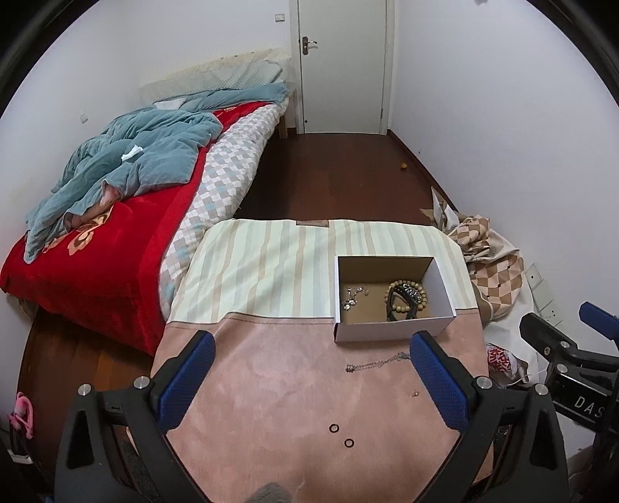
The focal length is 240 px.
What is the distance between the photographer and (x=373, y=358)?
1.098 ft

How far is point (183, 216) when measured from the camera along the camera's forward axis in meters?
0.53

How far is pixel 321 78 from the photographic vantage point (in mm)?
1717

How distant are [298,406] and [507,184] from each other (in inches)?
43.73

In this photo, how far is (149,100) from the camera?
5.068 ft

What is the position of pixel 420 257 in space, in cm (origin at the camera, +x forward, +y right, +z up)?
(37.5, 18.6, 0.9)

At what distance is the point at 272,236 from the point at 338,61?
209.6 cm

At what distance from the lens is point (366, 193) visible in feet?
4.67

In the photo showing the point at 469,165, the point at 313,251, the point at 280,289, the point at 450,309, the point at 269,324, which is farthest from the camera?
the point at 469,165

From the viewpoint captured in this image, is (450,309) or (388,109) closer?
(450,309)

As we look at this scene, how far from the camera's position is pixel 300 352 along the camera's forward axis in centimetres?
34.6

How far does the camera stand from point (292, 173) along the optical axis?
1601 millimetres

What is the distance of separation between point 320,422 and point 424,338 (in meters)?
0.26

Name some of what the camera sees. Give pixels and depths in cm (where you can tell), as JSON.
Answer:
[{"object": "bed", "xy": [128, 216], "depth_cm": 51.3}, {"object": "small silver chain", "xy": [354, 296]}, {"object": "white door", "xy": [342, 65], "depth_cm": 160.8}, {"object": "small earring", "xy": [416, 393], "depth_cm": 29.1}, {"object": "white cardboard box", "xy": [391, 332], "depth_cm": 32.6}, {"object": "silver necklace", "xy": [377, 364]}]

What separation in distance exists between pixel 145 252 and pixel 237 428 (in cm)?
38.9

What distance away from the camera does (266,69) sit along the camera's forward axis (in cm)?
151.8

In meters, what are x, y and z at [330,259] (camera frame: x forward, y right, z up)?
(0.466, 0.037, 0.007)

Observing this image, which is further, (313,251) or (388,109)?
(388,109)
